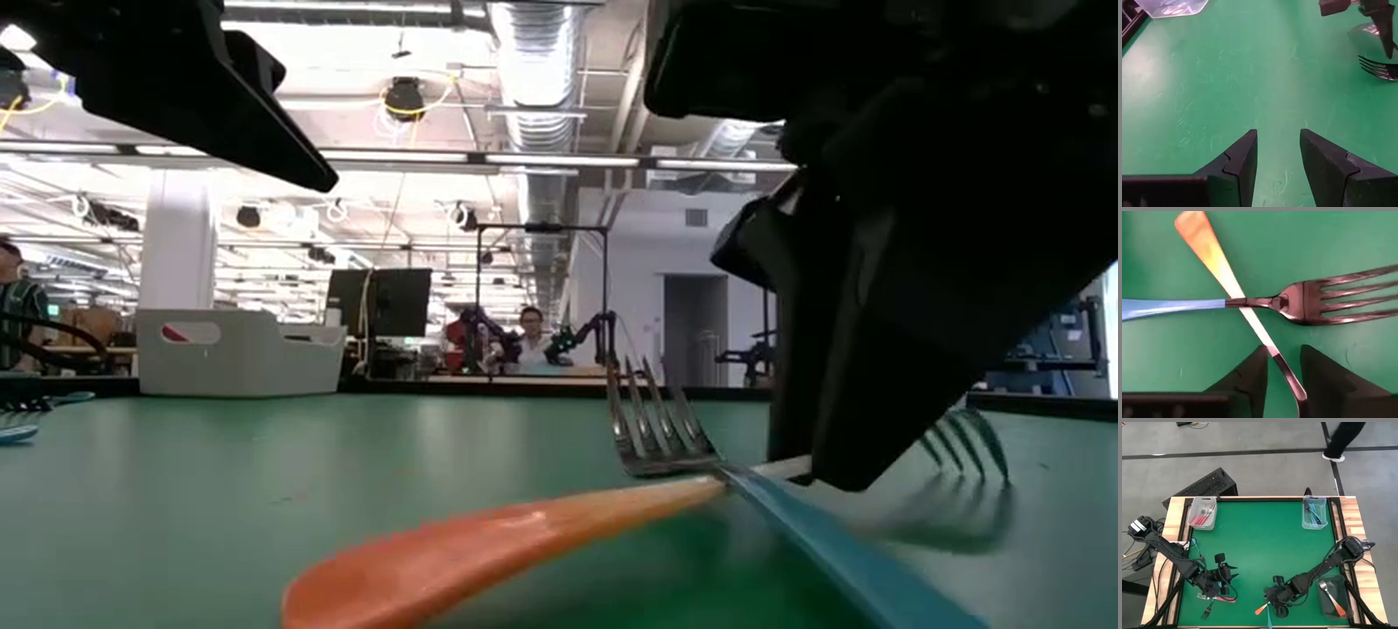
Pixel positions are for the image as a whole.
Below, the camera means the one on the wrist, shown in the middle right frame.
From the wrist camera's point of view, how high or low is the orange-handled fork @ x=1210, y=252 relative to the gripper's aim, in centimeters? Roughly is fine.
Answer: up: 5 cm
Sideways adjustment for the orange-handled fork @ x=1210, y=252, in centimeters? Roughly is fine.
Answer: left: 4 cm
